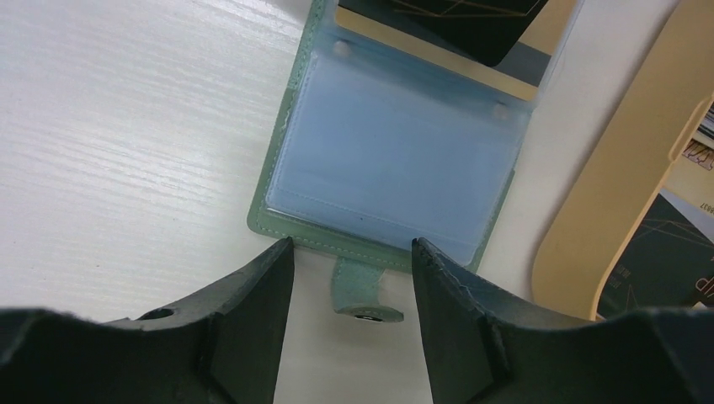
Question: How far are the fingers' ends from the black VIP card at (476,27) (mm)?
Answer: Something like 90 mm.

